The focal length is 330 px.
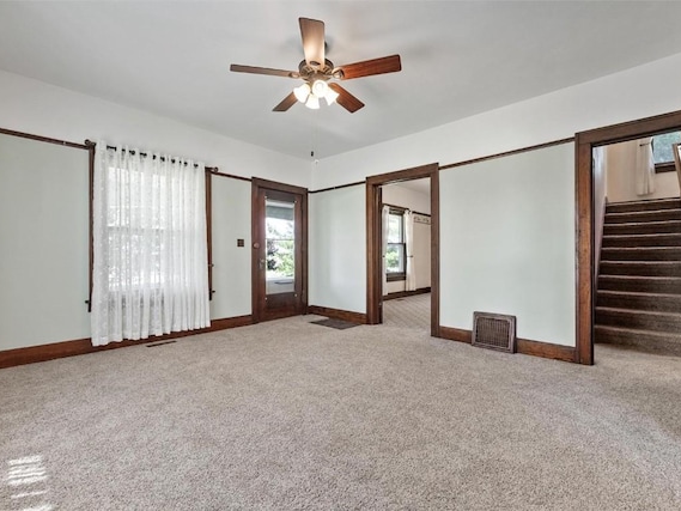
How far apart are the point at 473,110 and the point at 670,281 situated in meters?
3.05

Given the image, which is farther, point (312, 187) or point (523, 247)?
point (312, 187)

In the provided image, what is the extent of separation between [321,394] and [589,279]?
2639 mm

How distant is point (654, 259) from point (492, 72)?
3.51m

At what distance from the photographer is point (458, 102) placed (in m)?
3.57

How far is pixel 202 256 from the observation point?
13.7 ft

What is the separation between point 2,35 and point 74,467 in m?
3.06

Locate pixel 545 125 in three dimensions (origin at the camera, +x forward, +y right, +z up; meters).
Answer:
(3.42, 2.05, 1.31)

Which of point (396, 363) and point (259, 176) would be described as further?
point (259, 176)

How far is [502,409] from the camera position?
2214mm

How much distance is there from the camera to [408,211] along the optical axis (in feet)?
27.4

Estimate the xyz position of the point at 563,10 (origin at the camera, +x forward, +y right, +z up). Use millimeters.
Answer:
(2254, 1464, 1618)

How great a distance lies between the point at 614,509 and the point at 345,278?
404 centimetres

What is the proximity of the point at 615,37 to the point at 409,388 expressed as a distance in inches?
119

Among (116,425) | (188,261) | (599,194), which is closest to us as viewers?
(116,425)

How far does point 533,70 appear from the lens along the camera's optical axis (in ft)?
9.74

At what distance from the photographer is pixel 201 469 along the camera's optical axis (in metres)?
1.57

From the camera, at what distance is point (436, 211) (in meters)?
4.20

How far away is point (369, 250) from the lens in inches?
193

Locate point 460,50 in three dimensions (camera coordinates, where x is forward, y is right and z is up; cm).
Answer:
(268, 94, 162)

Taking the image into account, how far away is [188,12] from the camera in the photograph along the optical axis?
7.21 feet

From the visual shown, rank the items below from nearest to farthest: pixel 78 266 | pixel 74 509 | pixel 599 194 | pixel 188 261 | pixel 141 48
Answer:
pixel 74 509 → pixel 141 48 → pixel 78 266 → pixel 188 261 → pixel 599 194
